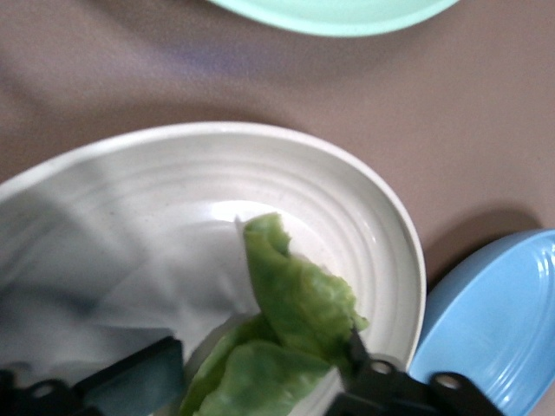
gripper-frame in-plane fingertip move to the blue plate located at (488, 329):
right 16.3 cm, down 3.2 cm
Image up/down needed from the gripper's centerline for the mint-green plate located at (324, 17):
up
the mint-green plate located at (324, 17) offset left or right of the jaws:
right 2.3 cm
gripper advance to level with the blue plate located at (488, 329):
7.8 cm
